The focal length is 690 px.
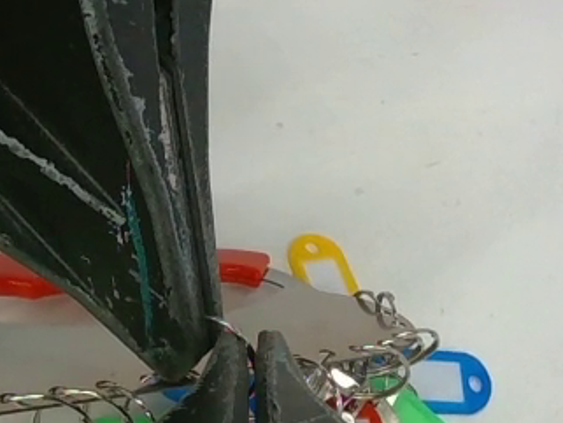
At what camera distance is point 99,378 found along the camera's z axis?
0.506 ft

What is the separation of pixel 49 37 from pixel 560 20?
370mm

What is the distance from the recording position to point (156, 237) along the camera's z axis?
0.128 metres

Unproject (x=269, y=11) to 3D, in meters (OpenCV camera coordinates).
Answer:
(-0.006, -0.095, 0.334)

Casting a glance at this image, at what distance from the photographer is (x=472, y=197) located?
0.302 meters

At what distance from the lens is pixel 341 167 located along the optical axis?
287 mm

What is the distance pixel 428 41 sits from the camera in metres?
0.362

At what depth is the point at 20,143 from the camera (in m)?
0.131

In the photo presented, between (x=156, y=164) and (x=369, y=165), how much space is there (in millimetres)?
181

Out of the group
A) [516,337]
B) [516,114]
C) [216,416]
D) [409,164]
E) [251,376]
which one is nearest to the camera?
[216,416]

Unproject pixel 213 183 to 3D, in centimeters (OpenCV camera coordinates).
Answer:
(-2.6, -1.0, 26.0)

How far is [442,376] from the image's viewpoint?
24.1 centimetres

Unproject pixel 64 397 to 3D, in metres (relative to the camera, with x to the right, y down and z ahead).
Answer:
(-0.049, 0.042, 0.150)

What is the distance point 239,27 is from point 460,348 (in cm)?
17.3

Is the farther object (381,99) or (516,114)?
(516,114)

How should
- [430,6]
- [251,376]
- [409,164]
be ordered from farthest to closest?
[430,6] → [409,164] → [251,376]

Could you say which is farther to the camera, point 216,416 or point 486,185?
point 486,185

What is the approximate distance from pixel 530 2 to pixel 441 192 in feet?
0.602

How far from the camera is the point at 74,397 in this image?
0.494 feet

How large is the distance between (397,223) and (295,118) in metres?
0.063

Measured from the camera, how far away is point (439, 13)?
380 mm

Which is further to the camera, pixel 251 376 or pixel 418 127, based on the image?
pixel 418 127

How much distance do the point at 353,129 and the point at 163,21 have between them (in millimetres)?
186
